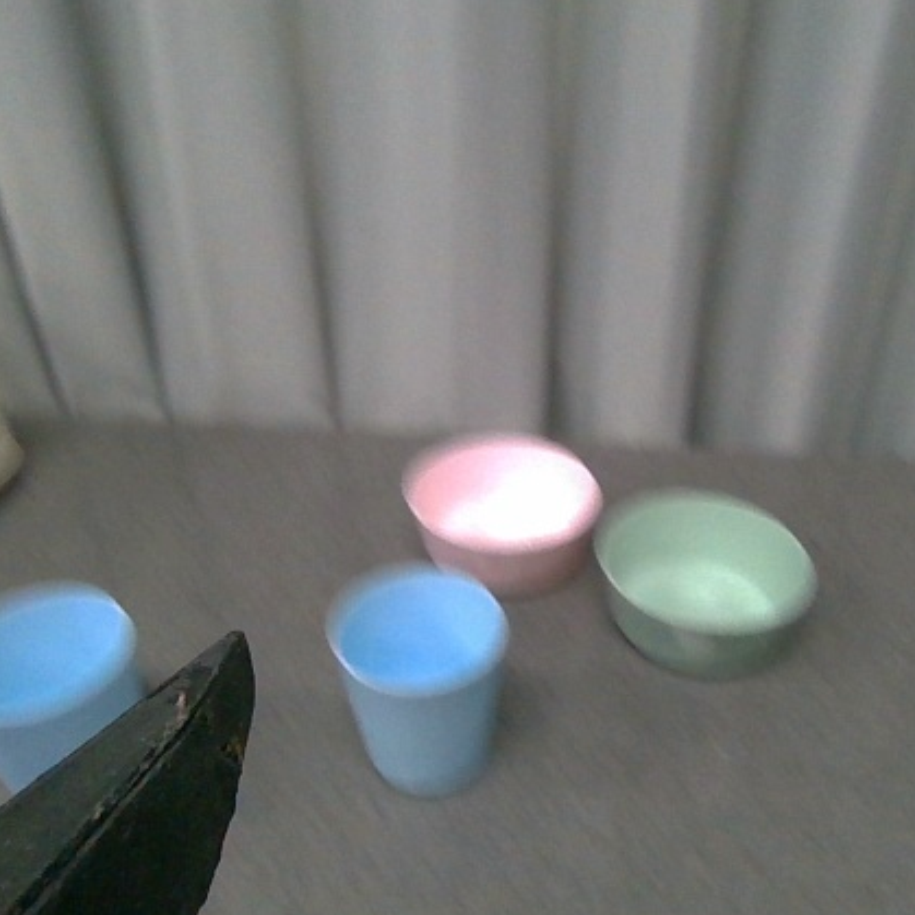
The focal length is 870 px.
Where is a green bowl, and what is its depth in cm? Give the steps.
Location: (708, 579)
Endpoints: (611, 514), (783, 640)
Apparent size = √((783 - 611)² + (640 - 514)²) = 213 px
Real size ≈ 12.2 cm
Distance = focal length · real size / apparent size = 870 · 12.2 / 213 = 49.8 cm
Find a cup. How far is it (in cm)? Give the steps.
Location: (418, 634)
Endpoints: (396, 567), (468, 782)
Apparent size = √((468 - 396)² + (782 - 567)²) = 227 px
Real size ≈ 10.7 cm
Distance = focal length · real size / apparent size = 870 · 10.7 / 227 = 41.0 cm
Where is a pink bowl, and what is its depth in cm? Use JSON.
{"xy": [505, 505], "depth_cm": 60.1}
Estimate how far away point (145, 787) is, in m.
0.075
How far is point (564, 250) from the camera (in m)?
0.640
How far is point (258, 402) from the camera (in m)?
0.698
